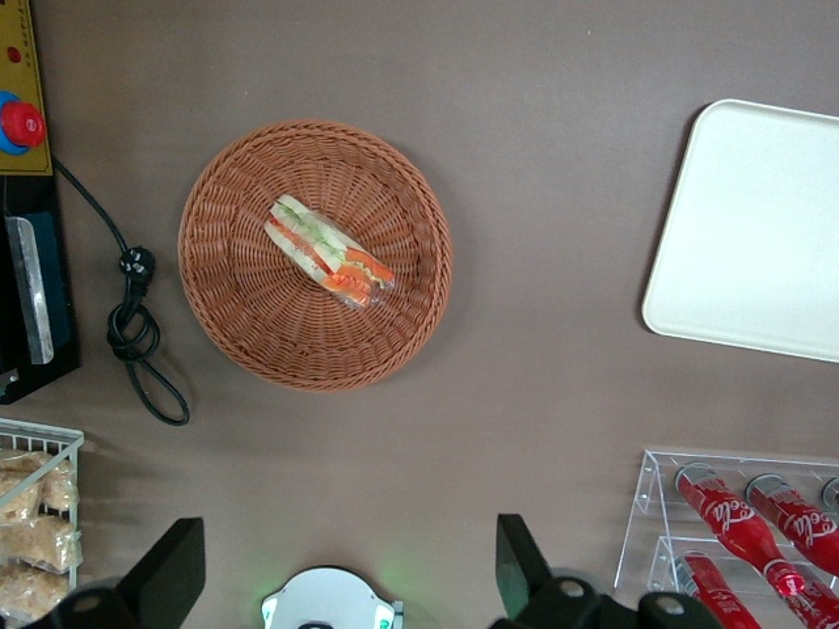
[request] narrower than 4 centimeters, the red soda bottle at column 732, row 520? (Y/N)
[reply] N
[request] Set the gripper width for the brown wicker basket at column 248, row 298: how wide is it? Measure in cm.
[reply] 29.1
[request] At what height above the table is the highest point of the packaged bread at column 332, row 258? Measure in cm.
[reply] 13.2
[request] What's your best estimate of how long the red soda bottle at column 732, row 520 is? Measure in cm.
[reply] 19.5
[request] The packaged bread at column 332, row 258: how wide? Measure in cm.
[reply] 5.5
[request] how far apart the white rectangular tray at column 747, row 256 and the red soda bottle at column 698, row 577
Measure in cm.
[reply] 39.0
